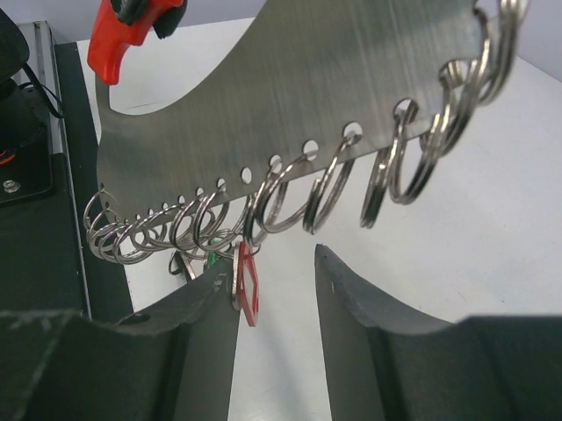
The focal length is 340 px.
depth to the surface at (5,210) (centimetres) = 32.7
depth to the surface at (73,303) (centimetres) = 27.4
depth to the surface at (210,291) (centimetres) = 9.5
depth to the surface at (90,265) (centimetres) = 29.9
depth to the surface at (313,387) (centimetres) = 25.0
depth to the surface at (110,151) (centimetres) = 12.8
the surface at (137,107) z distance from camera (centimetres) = 44.5
